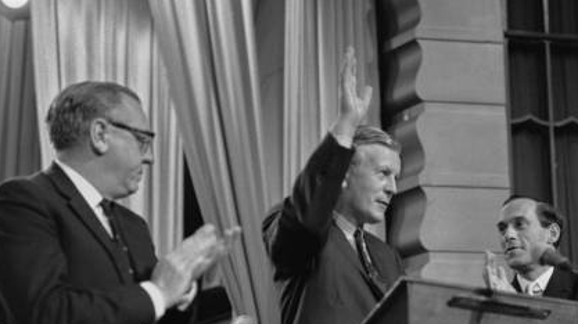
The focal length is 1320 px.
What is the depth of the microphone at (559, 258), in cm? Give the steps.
Edges: (539, 260), (574, 268)
Actual size across the line of sight ≈ 7.6 cm
Size in the image = sqrt((574 - 539)^2 + (268 - 260)^2) = 36 px
Depth = focal length * actual size / size in the image = 1320 * 7.6 / 36 = 278.7 cm
